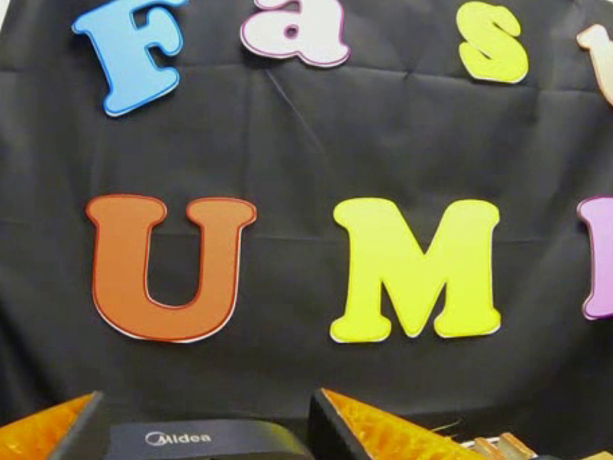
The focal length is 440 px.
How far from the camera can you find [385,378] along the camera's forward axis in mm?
697

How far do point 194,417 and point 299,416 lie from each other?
0.177 metres

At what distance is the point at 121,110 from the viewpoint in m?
0.707

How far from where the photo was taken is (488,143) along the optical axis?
76.4 centimetres

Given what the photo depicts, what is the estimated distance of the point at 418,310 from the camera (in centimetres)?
71.7

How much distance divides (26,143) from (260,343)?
0.604m

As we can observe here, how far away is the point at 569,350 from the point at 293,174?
681mm

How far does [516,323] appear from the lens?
73.5 cm

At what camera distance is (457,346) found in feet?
2.353

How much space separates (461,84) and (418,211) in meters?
0.312

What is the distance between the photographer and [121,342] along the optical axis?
0.655 meters

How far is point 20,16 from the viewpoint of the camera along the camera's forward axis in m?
0.702

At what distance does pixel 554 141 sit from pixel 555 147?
0.043ft

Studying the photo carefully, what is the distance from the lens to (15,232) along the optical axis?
0.650 meters

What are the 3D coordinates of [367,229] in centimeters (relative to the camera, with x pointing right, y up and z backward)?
(10.5, 0.0, -72.7)

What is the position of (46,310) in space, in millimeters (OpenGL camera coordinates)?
(-448, -169, -643)

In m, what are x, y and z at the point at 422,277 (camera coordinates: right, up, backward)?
(0.204, -0.094, -0.725)

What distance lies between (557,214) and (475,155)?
225 mm
